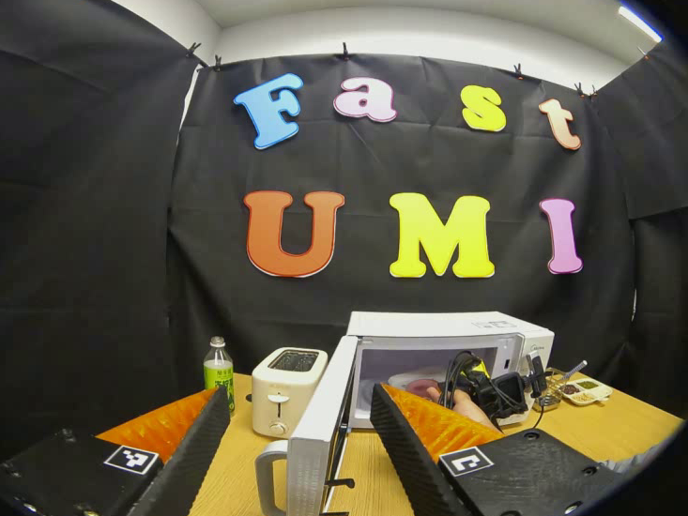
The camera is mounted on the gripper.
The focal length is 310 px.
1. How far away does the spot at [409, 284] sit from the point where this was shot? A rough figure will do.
Roughly 85 centimeters
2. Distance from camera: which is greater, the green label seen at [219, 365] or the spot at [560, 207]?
The spot at [560, 207]
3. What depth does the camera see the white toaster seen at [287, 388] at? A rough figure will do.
Roughly 45 centimeters
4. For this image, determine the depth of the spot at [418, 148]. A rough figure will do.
Roughly 90 centimeters
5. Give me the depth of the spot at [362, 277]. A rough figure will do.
Roughly 86 centimeters
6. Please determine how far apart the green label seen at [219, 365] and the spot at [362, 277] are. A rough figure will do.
Roughly 49 centimeters
